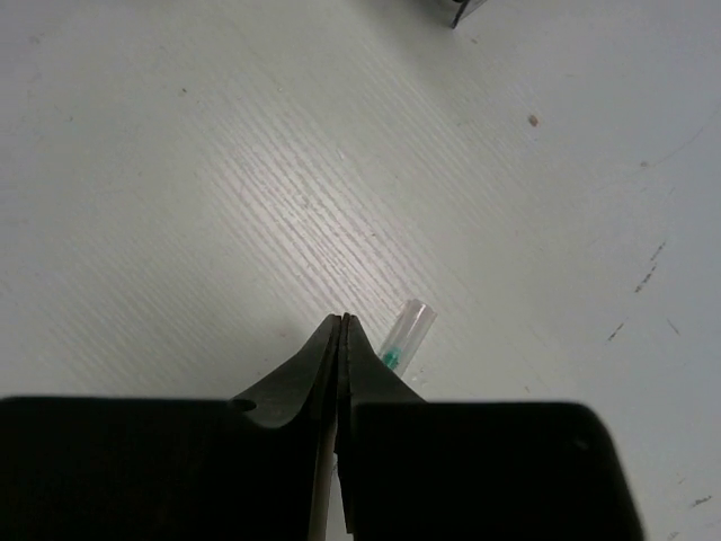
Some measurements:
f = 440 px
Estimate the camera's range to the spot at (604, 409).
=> ~24 cm
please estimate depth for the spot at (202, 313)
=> ~21 cm
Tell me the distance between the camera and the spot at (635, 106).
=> ~26 cm
